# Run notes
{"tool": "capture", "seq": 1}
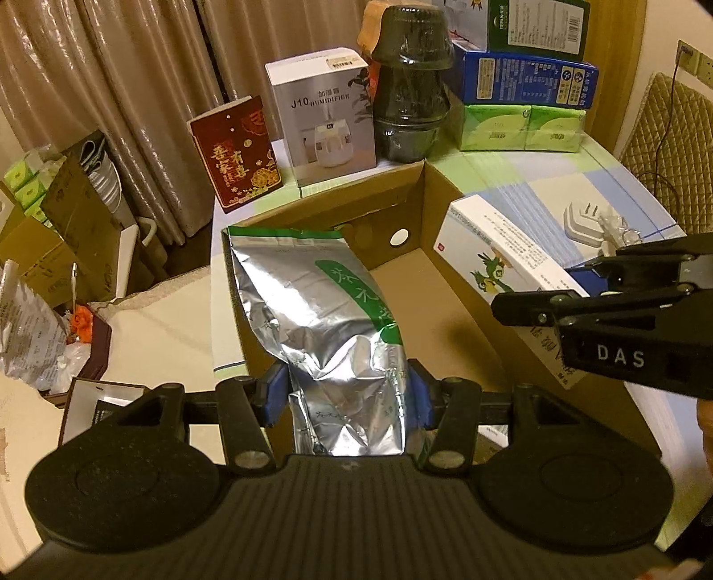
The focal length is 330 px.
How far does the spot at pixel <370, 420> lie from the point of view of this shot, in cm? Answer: 12.5 cm
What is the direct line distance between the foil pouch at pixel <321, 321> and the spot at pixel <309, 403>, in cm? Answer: 3.5 cm
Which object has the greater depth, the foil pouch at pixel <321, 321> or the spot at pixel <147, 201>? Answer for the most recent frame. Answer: the spot at pixel <147, 201>
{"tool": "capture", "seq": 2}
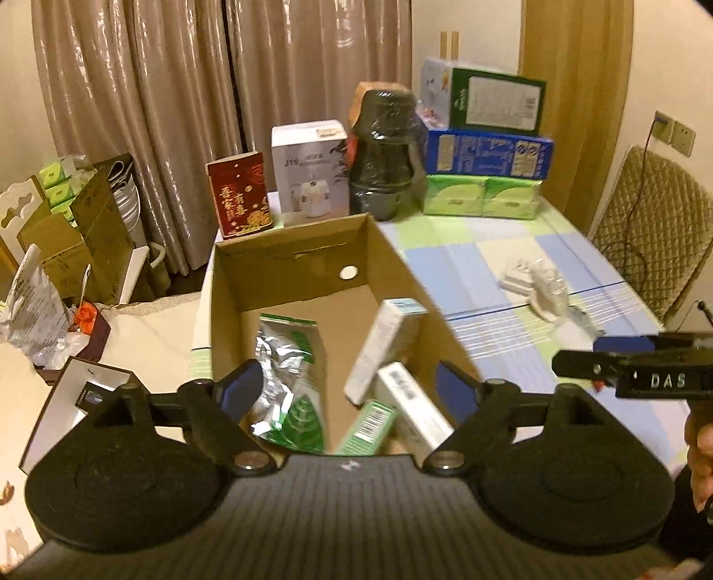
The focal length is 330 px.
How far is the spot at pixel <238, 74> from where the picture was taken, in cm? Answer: 120.6 cm
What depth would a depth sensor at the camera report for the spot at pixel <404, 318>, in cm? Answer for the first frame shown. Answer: 35.7 cm
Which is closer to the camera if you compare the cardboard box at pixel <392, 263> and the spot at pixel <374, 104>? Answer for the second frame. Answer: the cardboard box at pixel <392, 263>
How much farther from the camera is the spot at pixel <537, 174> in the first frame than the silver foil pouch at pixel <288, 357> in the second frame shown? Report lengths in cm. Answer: 11.2 cm
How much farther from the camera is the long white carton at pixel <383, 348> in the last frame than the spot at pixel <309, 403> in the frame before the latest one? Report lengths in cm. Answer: 19.3 cm
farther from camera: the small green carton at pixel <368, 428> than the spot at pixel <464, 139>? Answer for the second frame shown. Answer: no
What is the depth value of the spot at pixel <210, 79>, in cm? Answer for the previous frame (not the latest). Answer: 108.2 cm
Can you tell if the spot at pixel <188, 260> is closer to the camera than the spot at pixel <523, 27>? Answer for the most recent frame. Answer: no
